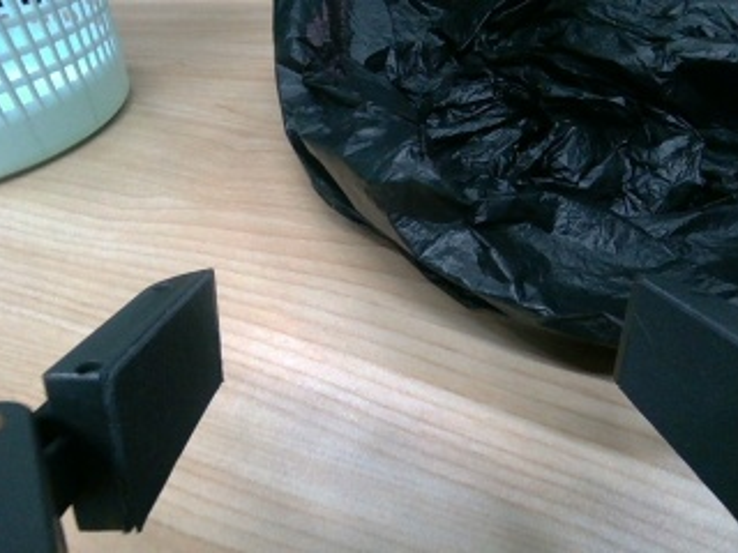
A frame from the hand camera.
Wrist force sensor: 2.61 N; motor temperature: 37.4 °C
(1) Which object, the bag at <593, 148> or the point at <501, 213>, has more distance to the camera?
Solution: the bag at <593, 148>
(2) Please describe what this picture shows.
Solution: The picture shows two dark gripper jaws above a light wood-grain surface, with crumpled black plastic at the upper right and part of a pale green, lattice-sided container at the upper left.
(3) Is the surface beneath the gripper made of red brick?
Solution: No, the surface has a light wood-grain appearance.
(4) How far is the point at <139, 270> from where the picture was taken, in m?
Solution: 0.202 m
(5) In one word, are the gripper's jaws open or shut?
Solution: Open
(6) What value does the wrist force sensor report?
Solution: 2.61 N
